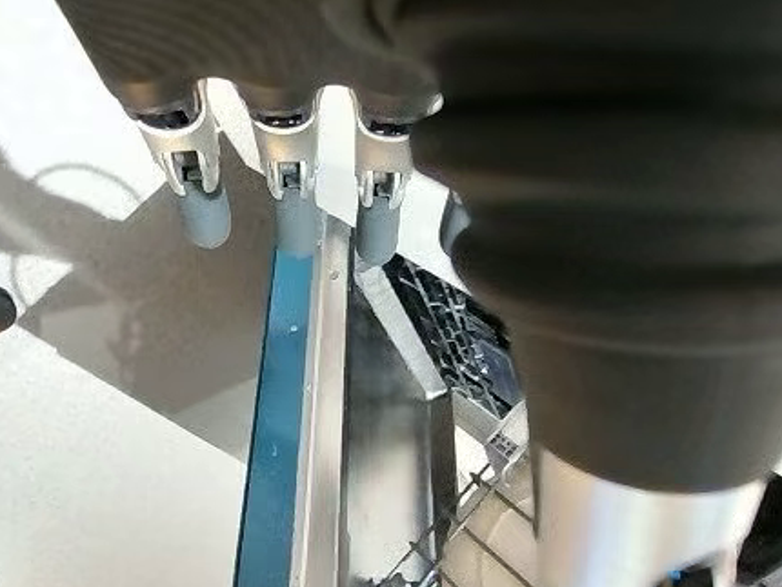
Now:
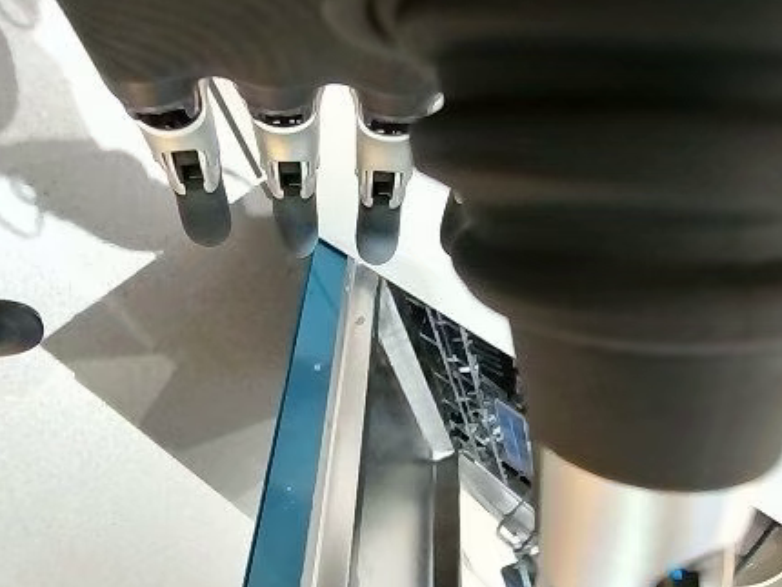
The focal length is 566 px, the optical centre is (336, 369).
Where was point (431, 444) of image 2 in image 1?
[423, 384]
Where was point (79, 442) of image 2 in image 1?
[71, 414]
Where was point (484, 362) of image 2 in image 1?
[469, 304]
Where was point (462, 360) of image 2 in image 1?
[447, 303]
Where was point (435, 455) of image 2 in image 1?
[428, 395]
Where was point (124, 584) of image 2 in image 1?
[138, 542]
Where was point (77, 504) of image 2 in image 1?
[79, 473]
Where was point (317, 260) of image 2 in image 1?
hidden
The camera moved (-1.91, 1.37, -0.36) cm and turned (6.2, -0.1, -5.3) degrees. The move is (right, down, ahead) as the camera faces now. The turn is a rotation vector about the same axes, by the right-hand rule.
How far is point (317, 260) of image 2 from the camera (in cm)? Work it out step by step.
Match in image 1: hidden, so can't triangulate
Depth ≈ 63.1 cm
